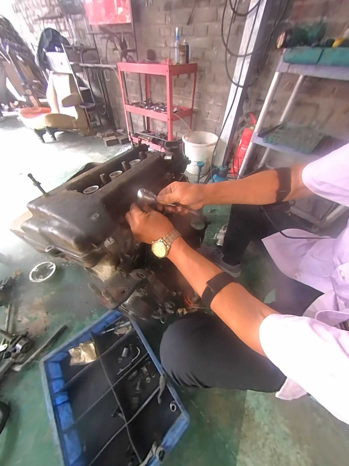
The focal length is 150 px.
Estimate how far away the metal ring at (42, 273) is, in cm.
81.5
